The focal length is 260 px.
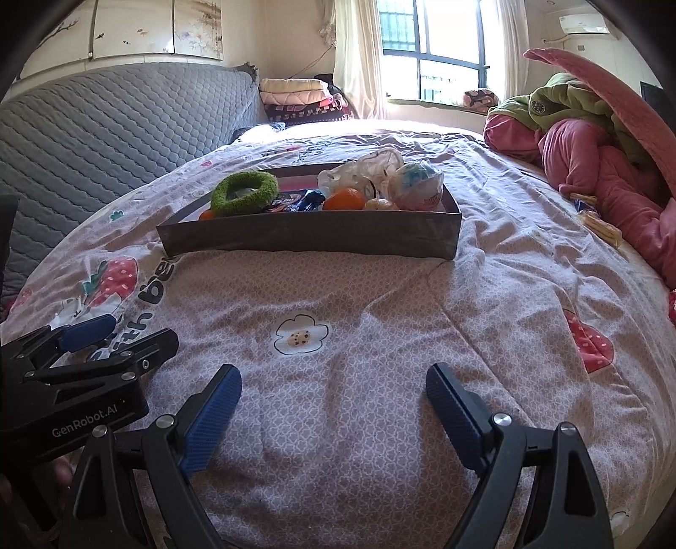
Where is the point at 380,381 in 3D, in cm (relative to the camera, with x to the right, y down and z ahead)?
(2.2, 4.1, 12.0)

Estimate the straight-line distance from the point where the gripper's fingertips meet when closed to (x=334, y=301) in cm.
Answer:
4.8

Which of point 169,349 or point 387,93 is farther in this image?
point 387,93

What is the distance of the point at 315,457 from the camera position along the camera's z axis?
0.091 metres

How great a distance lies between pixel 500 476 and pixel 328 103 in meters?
2.118

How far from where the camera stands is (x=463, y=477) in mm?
76

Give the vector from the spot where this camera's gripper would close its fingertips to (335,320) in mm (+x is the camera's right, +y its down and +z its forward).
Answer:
(-1, -22, 28)

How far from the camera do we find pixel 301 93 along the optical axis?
1474 mm

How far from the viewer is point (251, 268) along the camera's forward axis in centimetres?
19.6

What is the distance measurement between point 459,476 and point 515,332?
91 mm

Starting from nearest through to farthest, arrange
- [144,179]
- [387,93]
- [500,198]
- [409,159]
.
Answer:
[500,198] → [409,159] → [144,179] → [387,93]

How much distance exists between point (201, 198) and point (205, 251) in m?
0.142

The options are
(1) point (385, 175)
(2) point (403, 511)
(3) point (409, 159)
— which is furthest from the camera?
(3) point (409, 159)

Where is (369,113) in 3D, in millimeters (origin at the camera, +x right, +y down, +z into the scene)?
(338, -1819, 2109)

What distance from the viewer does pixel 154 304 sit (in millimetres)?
181

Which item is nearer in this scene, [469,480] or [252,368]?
[469,480]

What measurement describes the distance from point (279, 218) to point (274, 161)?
16.66 inches

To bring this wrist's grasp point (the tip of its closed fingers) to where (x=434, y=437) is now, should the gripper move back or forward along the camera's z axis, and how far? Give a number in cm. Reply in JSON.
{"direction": "back", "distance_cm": 3.6}

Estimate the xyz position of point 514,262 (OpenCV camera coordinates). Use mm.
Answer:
(158, -30, 188)

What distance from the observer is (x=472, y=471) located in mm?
77

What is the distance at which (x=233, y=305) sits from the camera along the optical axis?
17.2 cm

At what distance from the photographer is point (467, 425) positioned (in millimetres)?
69

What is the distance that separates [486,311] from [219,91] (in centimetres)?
160.5

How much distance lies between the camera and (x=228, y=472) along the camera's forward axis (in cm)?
8.5

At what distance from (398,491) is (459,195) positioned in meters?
0.348

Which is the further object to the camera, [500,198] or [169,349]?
[500,198]

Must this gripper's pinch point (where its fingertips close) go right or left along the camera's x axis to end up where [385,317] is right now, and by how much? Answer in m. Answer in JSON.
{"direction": "right", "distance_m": 0.028}
